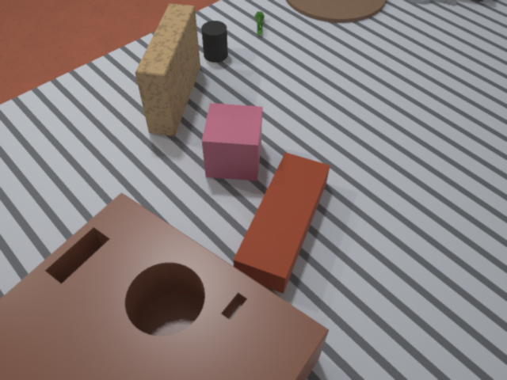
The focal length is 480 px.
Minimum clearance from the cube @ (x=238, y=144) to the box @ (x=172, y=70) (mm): 27
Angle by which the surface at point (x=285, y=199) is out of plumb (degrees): 90
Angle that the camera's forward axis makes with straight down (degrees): 38
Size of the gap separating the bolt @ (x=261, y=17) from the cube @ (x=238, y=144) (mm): 128
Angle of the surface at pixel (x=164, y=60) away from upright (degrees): 89
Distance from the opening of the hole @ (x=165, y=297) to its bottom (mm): 34
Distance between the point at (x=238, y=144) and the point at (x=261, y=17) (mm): 187
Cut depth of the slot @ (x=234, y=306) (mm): 7
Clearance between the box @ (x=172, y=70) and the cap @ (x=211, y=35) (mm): 10
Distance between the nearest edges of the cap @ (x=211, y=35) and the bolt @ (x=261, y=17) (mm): 34
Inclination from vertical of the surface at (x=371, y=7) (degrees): 89
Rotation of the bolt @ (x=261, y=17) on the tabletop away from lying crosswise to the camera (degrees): 90
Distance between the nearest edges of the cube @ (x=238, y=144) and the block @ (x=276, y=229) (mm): 13
